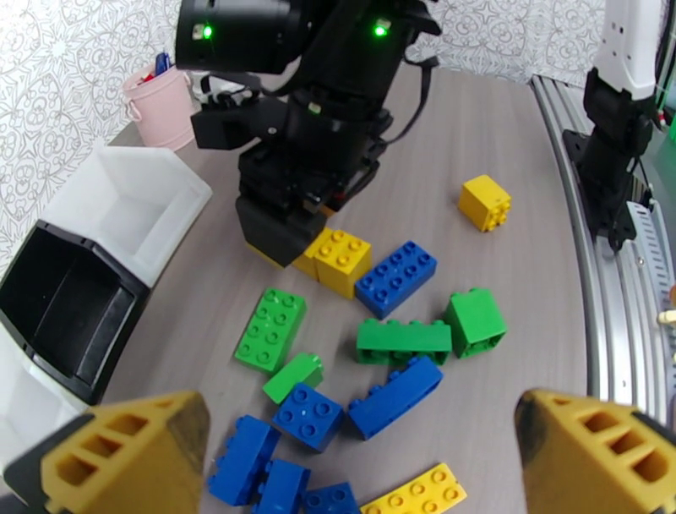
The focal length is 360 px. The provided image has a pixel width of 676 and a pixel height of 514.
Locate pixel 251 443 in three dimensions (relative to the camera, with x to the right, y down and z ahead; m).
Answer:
(-0.065, 0.124, 0.187)

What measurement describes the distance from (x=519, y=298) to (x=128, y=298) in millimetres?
333

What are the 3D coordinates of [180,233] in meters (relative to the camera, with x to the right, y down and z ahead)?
(-0.163, -0.011, 0.301)

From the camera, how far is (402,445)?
0.211 metres

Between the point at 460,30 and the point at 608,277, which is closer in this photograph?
the point at 608,277

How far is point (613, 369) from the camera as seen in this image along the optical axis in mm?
225

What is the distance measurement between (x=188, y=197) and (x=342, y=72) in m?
0.221

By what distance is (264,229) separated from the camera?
0.229 m

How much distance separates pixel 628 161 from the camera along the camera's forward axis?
0.987 ft

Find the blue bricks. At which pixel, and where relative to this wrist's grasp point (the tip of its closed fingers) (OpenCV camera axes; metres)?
(308,414), offset (-0.030, 0.053, 0.103)

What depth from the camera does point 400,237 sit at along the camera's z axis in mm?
321

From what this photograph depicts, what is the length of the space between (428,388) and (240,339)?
151mm

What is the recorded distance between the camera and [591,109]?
294 mm

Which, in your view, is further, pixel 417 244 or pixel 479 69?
pixel 479 69

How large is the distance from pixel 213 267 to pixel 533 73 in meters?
0.649

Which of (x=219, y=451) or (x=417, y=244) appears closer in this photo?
(x=219, y=451)

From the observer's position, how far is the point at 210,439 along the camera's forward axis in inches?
8.39

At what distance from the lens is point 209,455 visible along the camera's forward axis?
205mm
